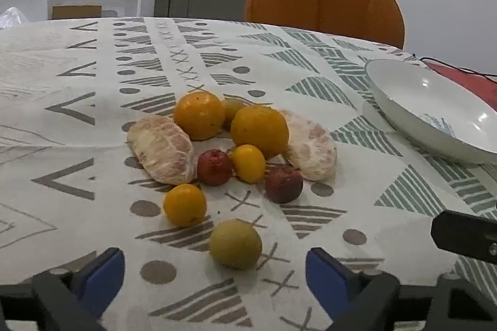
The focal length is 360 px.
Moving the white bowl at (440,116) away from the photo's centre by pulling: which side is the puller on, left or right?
Right.
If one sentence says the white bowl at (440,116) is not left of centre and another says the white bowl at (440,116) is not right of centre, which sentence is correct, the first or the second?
The first.
